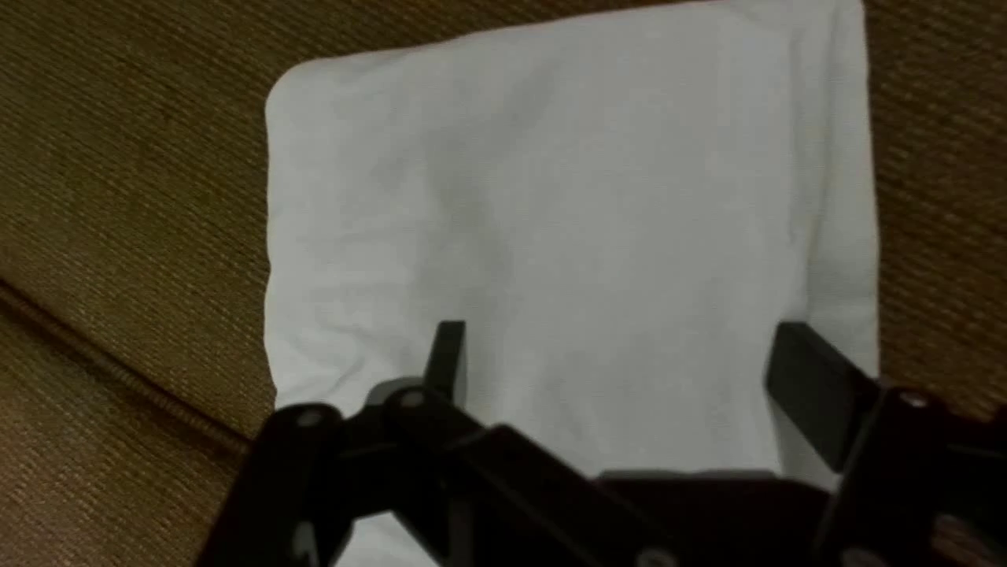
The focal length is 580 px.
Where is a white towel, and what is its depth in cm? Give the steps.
Position in the image: (578, 182)
Edges: (268, 243), (875, 233)
Size in the image = sqrt((875 - 268)^2 + (243 - 233)^2) = 607 px
Real size ≈ 19.7 cm
Depth = focal length * real size / size in the image = 580 * 19.7 / 607 = 18.8 cm
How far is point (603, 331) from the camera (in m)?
0.184
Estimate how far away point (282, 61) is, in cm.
23.1
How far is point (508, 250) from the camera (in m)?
0.192
